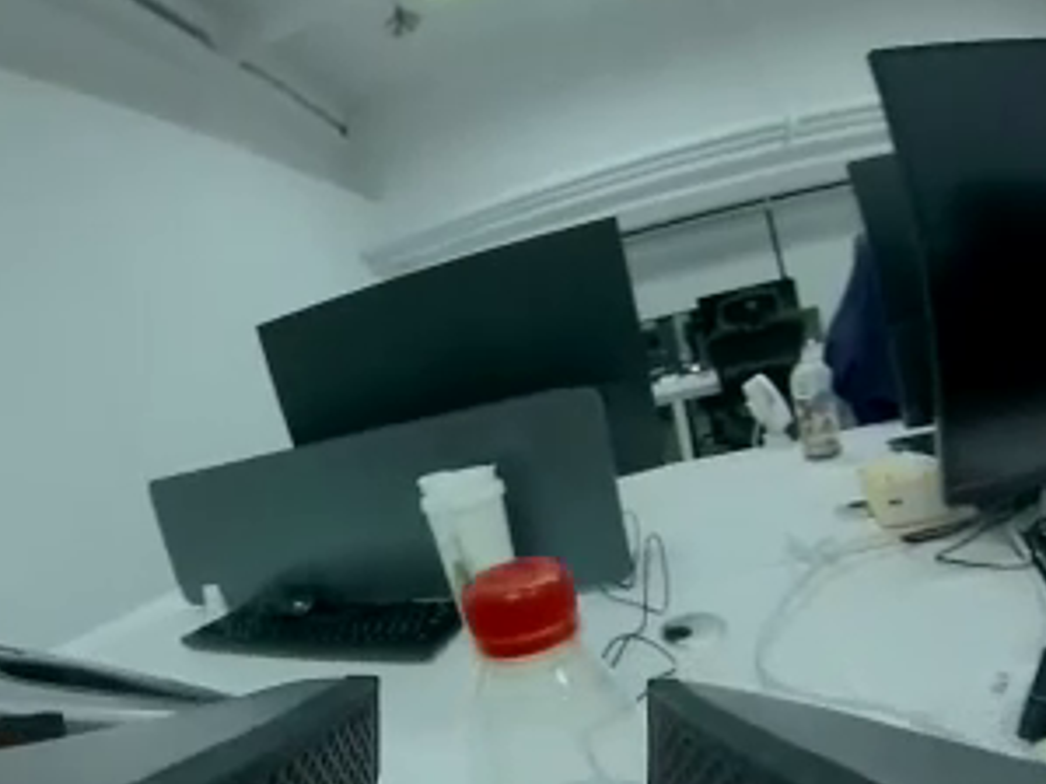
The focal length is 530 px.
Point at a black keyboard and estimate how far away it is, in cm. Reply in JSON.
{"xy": [288, 624], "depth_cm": 67.5}
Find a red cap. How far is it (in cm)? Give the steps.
Location: (519, 607)
Endpoints: (470, 624), (573, 590)
Span in the image = √((573 - 470)² + (624 - 590)²) = 108 px
Actual span ≈ 2.9 cm
Distance = focal length × actual span / span in the image = 530 × 2.9 / 108 = 14.2 cm
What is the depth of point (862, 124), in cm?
246.1
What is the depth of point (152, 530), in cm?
160.0
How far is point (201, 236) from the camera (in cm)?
202.7
